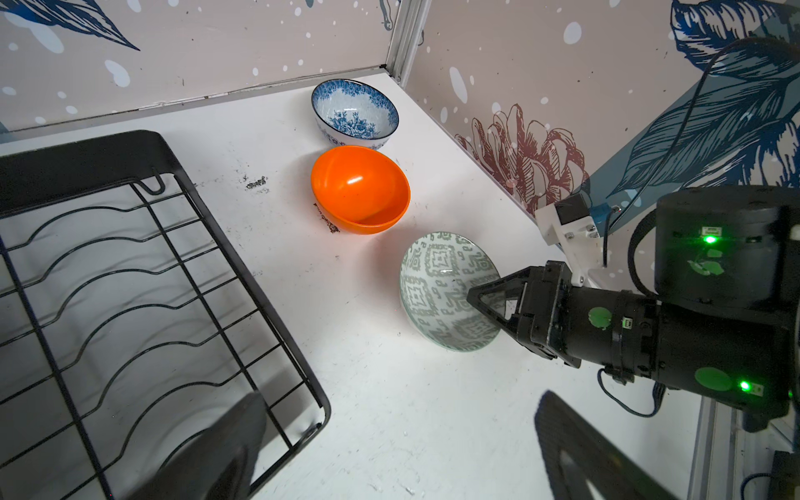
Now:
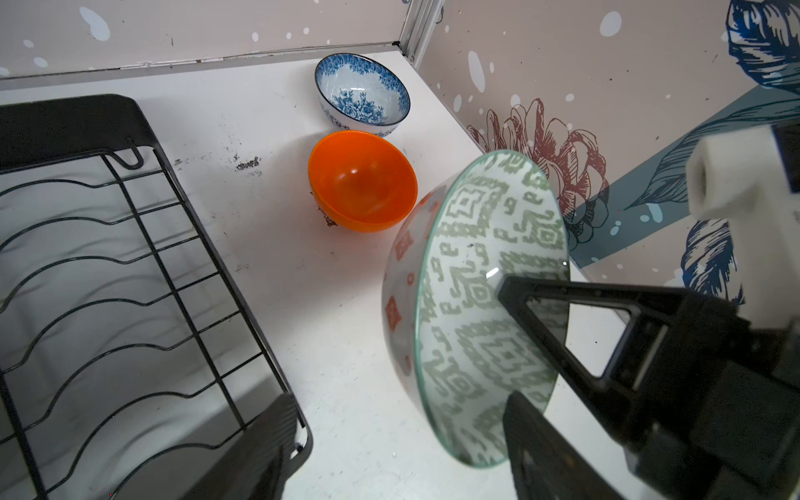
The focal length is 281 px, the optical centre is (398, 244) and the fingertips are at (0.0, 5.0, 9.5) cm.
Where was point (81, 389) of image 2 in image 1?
[124, 385]
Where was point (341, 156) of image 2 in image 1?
[340, 169]
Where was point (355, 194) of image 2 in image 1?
[354, 202]
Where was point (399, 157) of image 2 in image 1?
[392, 166]
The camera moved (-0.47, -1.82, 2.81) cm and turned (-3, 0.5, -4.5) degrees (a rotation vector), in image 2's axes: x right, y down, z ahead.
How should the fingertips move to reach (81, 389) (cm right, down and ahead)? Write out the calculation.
Same point in image 1: (124, 385)
Lens distortion: small
With the camera's turn undone = (124, 385) rotated by (3, -0.5, 4.5) degrees = (116, 347)
Disparity in y = 347 - 389 = -42 px
Pixels from centre = 347 - 244 = 103 px
Depth = (focal length · move down - pixels from centre · move ahead) / disparity = (281 · (-1.82) - 103 · 2.81) / (-42) = (-511.42 - 289.43) / (-42) = -800.85 / (-42) = 19.1 cm
Right of the camera ≈ -21.6 cm
Down from the camera ≈ 9.2 cm
From the fingertips = (right, down, depth) - fingertips = (-21.6, 9.2, 19.1) - (0.0, 5.0, 9.5) = (-21.6, 4.2, 9.6) cm
Between the fingers? no
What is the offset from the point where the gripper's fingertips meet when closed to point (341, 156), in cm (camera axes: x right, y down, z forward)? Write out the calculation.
Same point in image 1: (340, 169)
Lens distortion: small
With the camera's turn undone = (340, 169) rotated by (3, -0.5, 4.5) degrees = (343, 148)
Disparity in y = 148 - 156 = -8 px, too small to triangulate
Depth by eye ≈ 30.5 cm
Right of the camera ≈ -6.1 cm
Down from the camera ≈ -8.9 cm
From the fingertips = (right, down, depth) - fingertips = (-6.1, -8.9, 30.5) - (0.0, 5.0, 9.5) = (-6.1, -13.9, 21.0) cm
Between the fingers? no
